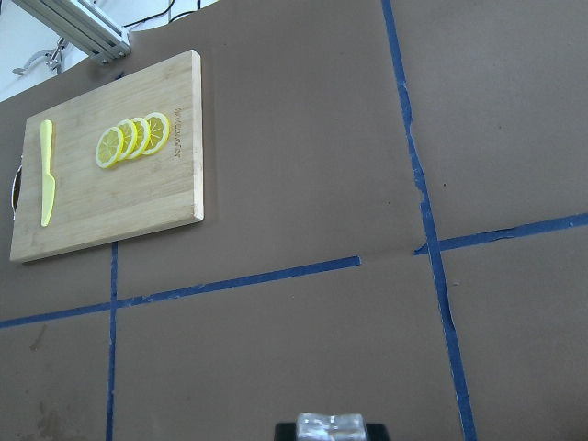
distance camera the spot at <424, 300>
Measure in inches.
15 in
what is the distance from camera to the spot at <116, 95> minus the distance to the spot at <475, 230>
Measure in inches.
9 in
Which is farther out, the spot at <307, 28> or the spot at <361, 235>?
The spot at <307, 28>
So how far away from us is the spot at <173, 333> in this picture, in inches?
19 in
